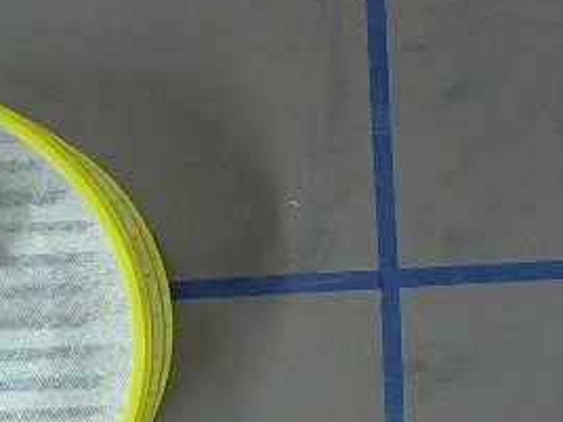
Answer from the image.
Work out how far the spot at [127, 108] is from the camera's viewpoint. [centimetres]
51

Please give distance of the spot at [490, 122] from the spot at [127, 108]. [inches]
7

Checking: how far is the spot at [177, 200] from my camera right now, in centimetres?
51

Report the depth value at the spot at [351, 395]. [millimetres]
510

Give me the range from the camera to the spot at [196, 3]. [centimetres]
52

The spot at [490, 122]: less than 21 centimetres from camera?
No

